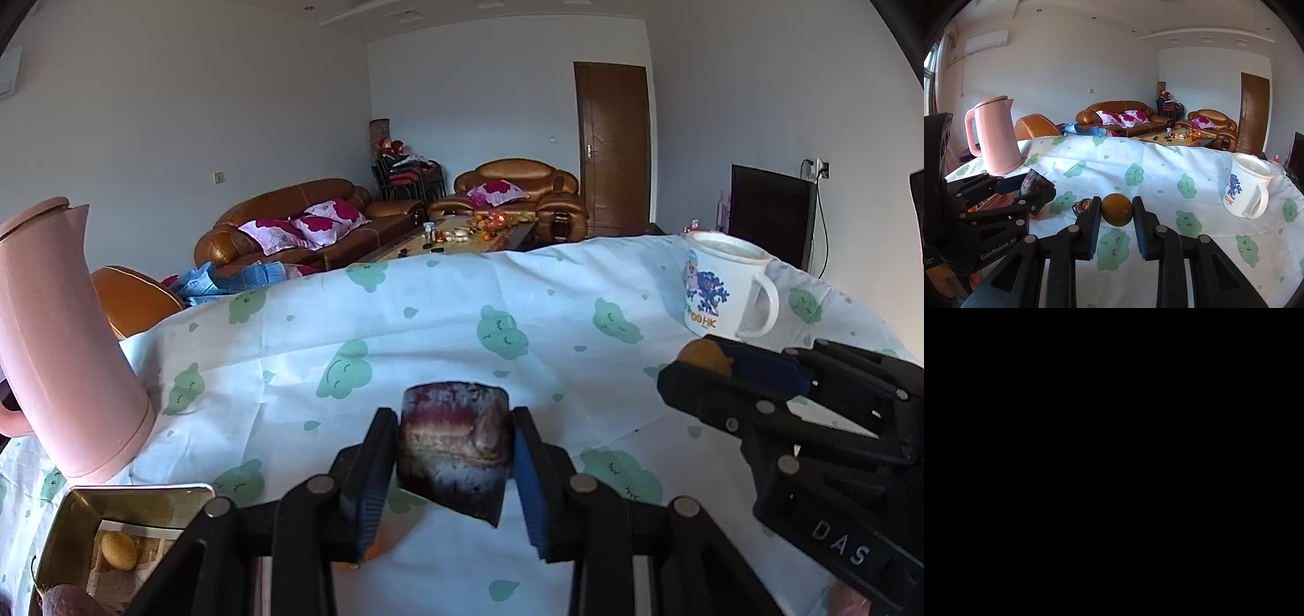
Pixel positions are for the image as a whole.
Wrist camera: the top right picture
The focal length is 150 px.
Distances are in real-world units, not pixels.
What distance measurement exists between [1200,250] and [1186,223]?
0.164 meters

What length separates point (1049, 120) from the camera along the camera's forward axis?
131.5 centimetres

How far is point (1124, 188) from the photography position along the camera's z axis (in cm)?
28.8

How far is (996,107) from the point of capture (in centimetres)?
27.8

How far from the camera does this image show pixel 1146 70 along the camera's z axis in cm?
351.8

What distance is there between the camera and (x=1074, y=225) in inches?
3.10

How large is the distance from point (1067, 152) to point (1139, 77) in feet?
12.798

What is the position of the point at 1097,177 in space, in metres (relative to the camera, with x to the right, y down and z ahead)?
(-0.042, 0.031, 0.325)

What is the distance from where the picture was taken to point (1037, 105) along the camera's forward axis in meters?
2.118

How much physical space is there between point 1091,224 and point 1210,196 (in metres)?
0.269

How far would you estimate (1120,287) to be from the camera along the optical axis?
0.379ft

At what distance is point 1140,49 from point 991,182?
449.1 centimetres

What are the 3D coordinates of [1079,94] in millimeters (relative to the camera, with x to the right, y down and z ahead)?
(-720, -1359, 2576)

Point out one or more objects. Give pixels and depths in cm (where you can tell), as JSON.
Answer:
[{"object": "small round brown fruit", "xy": [1117, 209], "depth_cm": 10.4}, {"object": "pink kettle", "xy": [995, 137], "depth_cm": 30.0}, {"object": "white lidded mug", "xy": [1246, 185]}]

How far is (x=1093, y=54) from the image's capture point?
2426 mm

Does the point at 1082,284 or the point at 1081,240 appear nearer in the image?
the point at 1081,240

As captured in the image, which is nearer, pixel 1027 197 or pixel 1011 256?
pixel 1011 256

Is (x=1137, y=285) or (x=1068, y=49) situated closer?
(x=1137, y=285)
